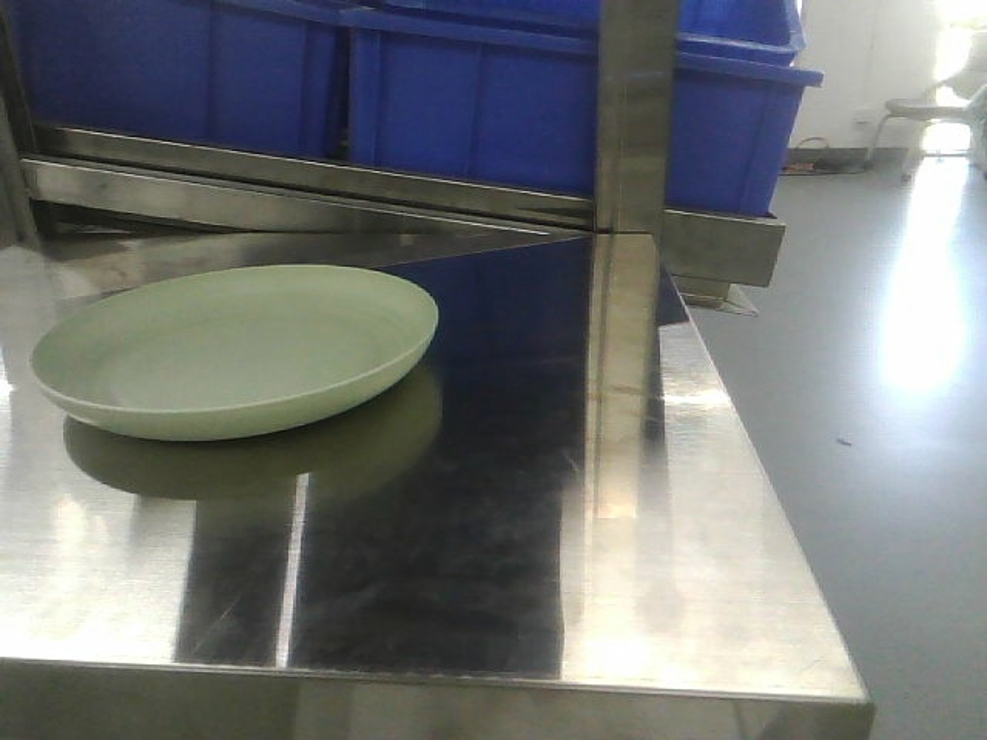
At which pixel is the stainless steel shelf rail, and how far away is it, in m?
(97, 211), 0.835 m
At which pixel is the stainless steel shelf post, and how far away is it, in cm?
(636, 40), 67.2 cm
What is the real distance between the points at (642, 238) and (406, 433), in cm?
40.1
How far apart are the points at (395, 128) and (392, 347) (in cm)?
40.5
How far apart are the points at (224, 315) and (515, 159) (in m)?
0.388
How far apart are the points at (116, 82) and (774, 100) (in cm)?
70.2
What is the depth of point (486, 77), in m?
0.767
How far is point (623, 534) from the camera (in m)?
0.308
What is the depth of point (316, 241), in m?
0.769
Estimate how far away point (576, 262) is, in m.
0.830
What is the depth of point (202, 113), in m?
0.842
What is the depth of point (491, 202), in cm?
78.2
